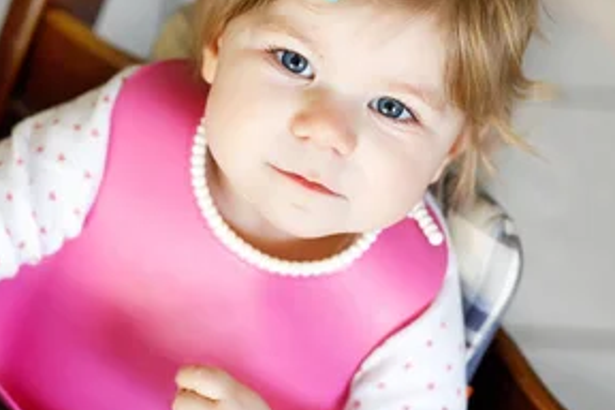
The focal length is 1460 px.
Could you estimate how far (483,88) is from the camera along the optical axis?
793 mm

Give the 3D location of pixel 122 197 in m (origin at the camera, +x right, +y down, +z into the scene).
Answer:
(-0.11, 0.00, 0.90)

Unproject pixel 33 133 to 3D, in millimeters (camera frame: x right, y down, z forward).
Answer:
(-168, -44, 888)

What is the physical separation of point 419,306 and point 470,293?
0.22 feet

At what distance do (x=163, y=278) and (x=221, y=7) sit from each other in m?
0.17

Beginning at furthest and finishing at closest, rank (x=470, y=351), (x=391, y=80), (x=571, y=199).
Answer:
(x=571, y=199), (x=470, y=351), (x=391, y=80)

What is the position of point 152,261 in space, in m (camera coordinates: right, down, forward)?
(-0.09, 0.03, 0.89)

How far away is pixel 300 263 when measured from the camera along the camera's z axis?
877 mm

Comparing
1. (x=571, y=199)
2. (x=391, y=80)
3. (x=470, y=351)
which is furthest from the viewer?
(x=571, y=199)

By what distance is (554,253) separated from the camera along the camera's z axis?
166cm

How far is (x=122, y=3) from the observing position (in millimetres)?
1806

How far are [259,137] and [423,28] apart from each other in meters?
0.10

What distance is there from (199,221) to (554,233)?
864 mm

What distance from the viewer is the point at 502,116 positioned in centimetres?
83

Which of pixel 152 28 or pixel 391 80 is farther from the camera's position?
pixel 152 28

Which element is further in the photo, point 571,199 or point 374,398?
point 571,199

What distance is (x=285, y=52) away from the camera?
786 millimetres

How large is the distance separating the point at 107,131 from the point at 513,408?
11.8 inches

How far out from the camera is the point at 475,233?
93 centimetres

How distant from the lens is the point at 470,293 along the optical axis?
92 centimetres

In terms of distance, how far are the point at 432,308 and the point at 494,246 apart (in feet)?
0.26

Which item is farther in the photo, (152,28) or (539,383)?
(152,28)

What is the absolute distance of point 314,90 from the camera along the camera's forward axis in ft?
2.54
